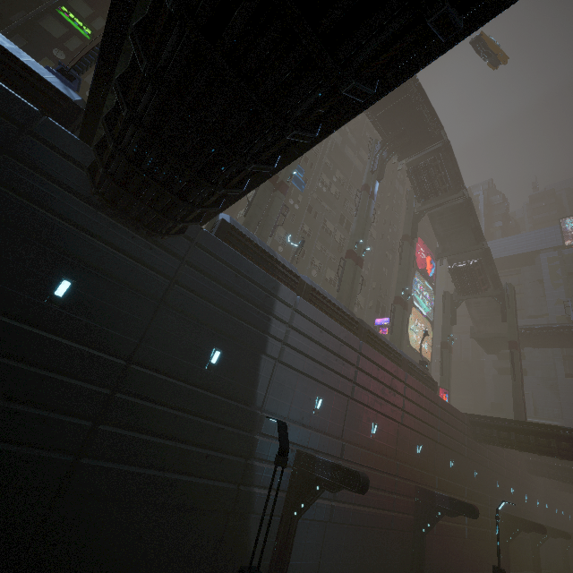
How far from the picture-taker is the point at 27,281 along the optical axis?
8.33 m

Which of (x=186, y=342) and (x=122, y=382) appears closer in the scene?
(x=122, y=382)

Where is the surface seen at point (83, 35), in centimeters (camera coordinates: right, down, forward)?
(-1391, -1723, 1966)

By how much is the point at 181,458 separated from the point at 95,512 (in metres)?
2.60

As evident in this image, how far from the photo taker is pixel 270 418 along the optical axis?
27.1 feet

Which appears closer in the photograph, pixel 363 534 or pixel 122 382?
pixel 122 382

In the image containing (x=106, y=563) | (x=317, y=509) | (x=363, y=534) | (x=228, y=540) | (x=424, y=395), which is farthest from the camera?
(x=424, y=395)

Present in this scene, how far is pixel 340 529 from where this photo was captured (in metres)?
14.8

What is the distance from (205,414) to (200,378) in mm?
1336

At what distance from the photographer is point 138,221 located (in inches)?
382

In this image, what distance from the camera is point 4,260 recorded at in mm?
8070

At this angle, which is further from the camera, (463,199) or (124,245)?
(463,199)

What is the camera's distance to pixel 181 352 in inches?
430

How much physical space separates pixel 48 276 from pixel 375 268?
38.8 m

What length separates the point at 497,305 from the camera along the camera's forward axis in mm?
39438

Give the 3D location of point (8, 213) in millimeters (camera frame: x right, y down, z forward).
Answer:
(-7899, -2073, 8141)

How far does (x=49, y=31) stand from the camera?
18453mm

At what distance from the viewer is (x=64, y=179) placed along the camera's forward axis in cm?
917

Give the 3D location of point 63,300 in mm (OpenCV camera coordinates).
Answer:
(-6853, 426, 8789)

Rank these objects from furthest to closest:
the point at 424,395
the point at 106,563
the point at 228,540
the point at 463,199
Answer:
the point at 463,199 → the point at 424,395 → the point at 228,540 → the point at 106,563

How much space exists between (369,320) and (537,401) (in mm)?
33970

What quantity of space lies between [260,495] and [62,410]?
8.22 metres

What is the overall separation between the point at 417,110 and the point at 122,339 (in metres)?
34.6
